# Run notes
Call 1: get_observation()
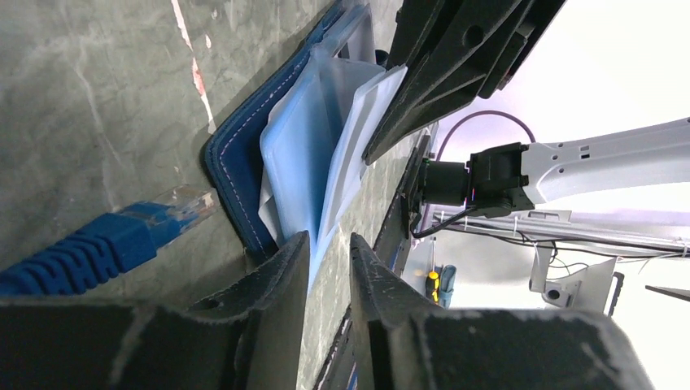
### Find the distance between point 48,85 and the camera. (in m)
Point 48,85 sits about 0.066 m away.

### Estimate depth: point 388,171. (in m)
Point 388,171 sits about 0.348 m away.

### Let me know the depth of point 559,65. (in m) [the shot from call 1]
It's 0.601 m away.

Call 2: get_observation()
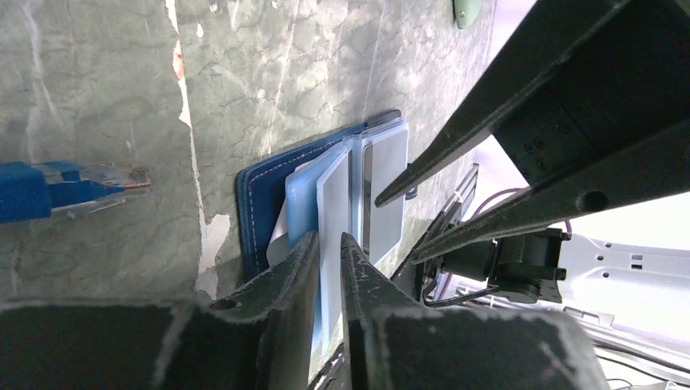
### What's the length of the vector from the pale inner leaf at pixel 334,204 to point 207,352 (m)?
About 0.128 m.

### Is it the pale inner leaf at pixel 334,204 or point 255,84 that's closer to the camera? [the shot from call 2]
Point 255,84 sits closer.

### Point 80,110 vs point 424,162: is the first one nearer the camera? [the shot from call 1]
yes

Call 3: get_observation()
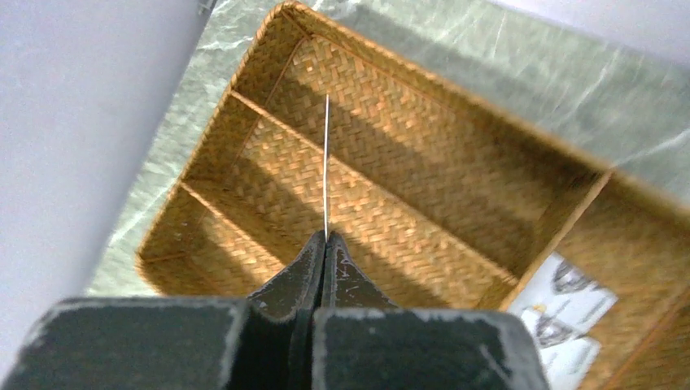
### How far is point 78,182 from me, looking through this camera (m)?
Somewhere near 0.336 m.

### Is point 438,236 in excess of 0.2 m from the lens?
yes

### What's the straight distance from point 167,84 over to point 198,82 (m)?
Somewhere around 0.043 m.

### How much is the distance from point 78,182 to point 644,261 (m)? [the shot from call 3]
Best guess: 0.479 m.

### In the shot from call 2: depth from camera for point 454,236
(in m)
About 0.157 m.

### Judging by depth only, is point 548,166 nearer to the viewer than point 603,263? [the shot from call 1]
yes

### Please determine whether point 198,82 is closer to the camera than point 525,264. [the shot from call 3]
no

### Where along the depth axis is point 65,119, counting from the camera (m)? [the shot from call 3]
It's 0.299 m away.

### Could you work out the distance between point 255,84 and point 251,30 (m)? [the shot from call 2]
About 0.018 m apart.

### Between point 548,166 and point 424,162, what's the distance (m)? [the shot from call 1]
They're about 0.156 m apart.

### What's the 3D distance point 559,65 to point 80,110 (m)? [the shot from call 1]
Just about 0.712 m.

